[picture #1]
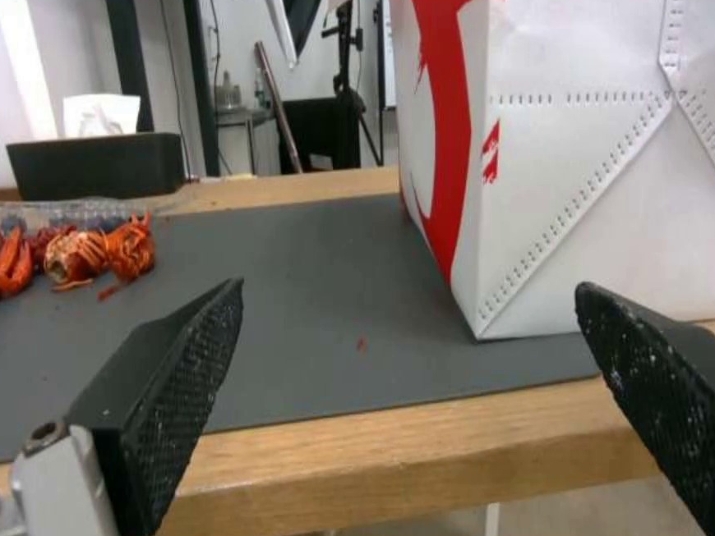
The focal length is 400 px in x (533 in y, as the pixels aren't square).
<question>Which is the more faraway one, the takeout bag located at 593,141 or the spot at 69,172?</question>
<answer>spot at 69,172</answer>
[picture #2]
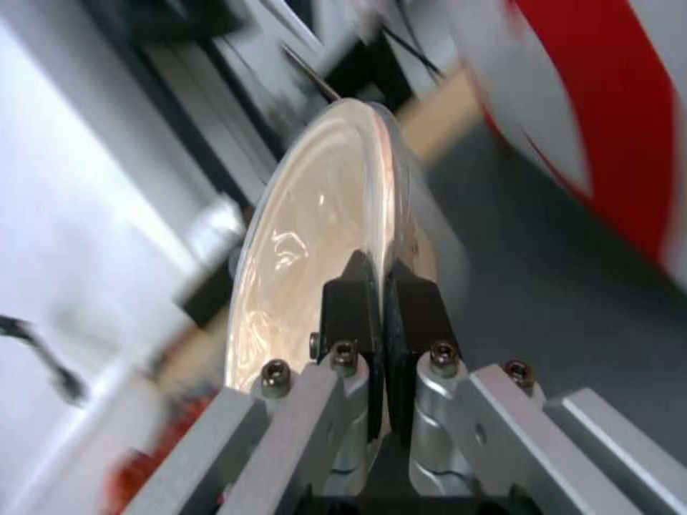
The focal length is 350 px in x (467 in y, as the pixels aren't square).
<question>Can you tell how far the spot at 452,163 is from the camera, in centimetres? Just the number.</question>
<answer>41.3</answer>
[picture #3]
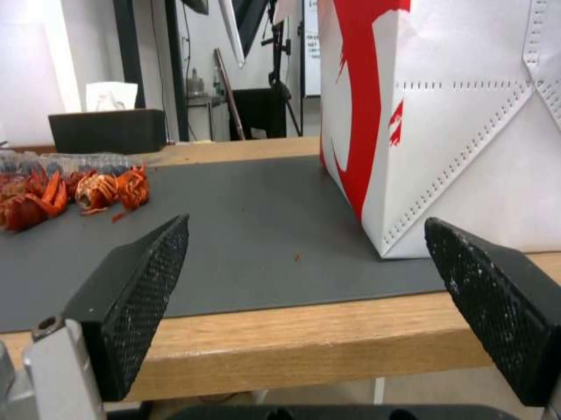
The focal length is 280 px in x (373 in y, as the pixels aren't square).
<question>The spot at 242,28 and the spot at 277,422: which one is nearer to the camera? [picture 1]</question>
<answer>spot at 277,422</answer>
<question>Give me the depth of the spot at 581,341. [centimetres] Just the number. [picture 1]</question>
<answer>20.6</answer>
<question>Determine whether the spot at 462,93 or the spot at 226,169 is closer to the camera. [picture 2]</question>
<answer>spot at 462,93</answer>
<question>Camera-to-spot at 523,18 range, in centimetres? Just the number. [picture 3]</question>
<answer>16.9</answer>
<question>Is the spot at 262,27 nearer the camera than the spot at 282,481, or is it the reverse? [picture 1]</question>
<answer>spot at 282,481</answer>
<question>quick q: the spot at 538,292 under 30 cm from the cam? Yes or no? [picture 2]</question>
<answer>Yes.</answer>
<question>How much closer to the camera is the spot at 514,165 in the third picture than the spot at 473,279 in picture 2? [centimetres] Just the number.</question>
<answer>7.5</answer>
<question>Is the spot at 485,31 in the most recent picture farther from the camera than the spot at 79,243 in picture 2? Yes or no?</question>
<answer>No.</answer>
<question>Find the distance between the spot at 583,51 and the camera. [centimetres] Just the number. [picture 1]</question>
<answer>17.4</answer>
